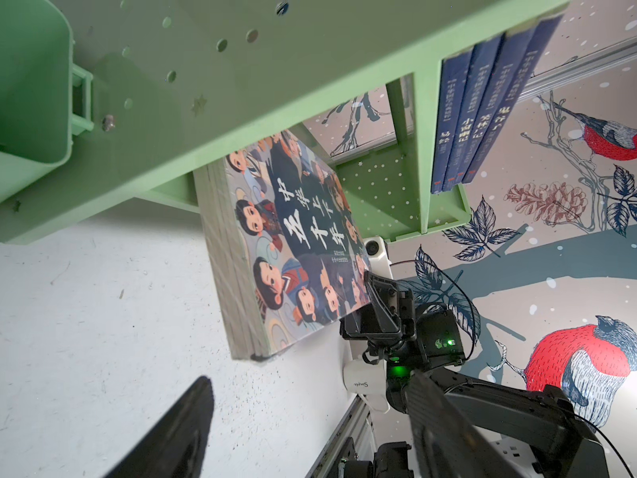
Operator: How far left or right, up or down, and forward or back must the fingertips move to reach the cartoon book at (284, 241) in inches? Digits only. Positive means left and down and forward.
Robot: (+0.6, -0.1, +3.9)
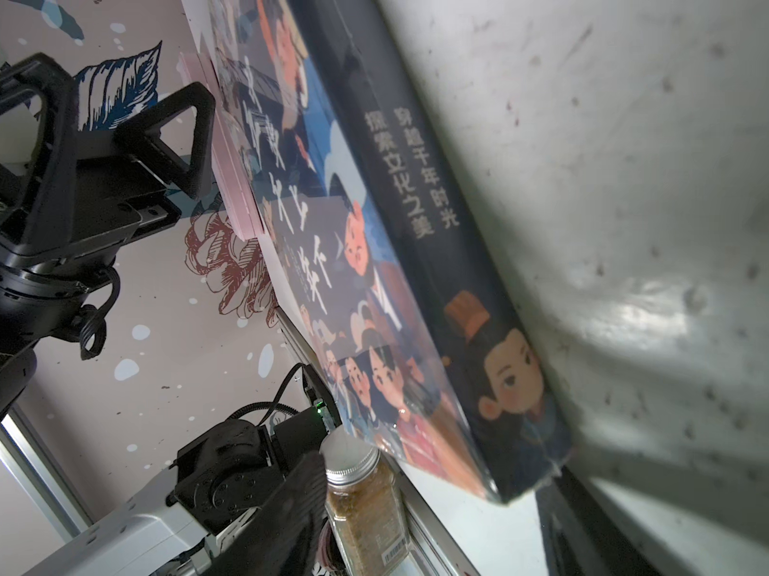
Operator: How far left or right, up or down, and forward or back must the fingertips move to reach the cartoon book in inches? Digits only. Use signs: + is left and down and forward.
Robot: (-0.1, -1.1, +0.0)
